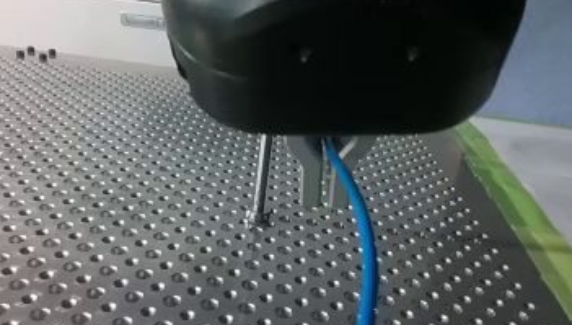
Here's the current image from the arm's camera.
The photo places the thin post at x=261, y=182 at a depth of 34 cm.
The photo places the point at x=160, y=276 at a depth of 28 cm.
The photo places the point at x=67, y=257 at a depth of 28 cm.
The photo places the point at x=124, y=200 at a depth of 35 cm.
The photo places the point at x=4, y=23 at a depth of 114 cm.
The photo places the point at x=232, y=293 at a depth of 28 cm.
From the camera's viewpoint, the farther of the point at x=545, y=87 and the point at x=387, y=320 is the point at x=545, y=87.
